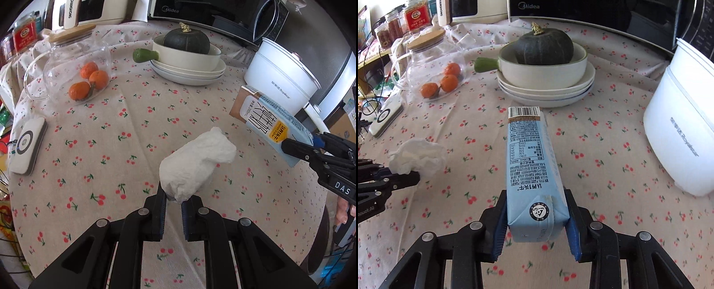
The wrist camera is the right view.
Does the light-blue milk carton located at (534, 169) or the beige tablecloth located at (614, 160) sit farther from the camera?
beige tablecloth
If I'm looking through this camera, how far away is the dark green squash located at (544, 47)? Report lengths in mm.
211
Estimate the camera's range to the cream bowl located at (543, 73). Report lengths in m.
0.209
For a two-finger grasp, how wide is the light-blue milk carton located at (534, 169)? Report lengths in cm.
3.6
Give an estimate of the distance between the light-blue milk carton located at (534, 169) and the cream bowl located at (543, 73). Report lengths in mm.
158
